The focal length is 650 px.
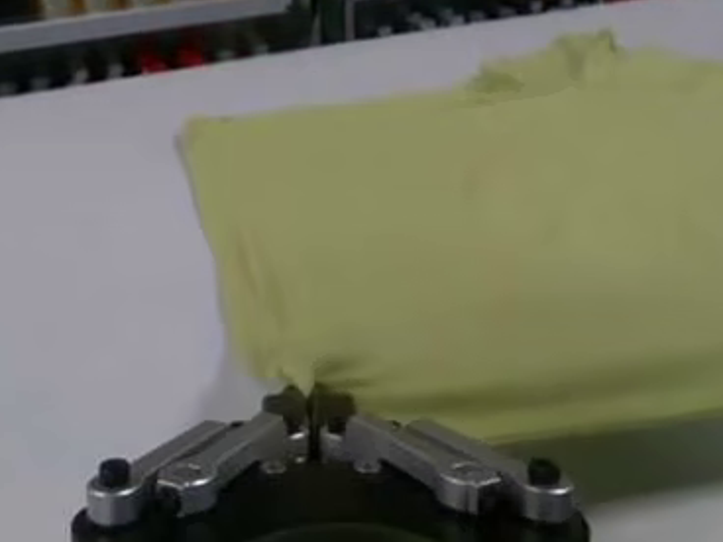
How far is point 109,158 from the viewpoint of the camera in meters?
0.504

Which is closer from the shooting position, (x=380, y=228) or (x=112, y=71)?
(x=380, y=228)

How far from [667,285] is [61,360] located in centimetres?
32.7

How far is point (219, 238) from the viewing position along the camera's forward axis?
0.404 metres

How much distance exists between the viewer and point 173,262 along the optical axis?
1.313 ft

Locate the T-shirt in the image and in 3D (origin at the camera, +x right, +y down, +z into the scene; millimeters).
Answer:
[560,226], at (120, -28, 413)

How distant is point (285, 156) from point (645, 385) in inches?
11.65

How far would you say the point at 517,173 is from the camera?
0.463 m

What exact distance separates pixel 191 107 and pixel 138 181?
0.424 feet

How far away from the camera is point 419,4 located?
54.67 inches

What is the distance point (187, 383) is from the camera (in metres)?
0.322

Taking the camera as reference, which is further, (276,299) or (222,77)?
(222,77)

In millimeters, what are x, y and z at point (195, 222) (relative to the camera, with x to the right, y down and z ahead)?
(-116, -33, 436)

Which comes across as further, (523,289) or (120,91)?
(120,91)

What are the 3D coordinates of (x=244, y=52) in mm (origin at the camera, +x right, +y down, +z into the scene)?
(-240, -447, 1277)

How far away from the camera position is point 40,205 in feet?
1.472

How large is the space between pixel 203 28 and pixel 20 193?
0.882 m

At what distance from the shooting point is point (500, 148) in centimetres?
49.2
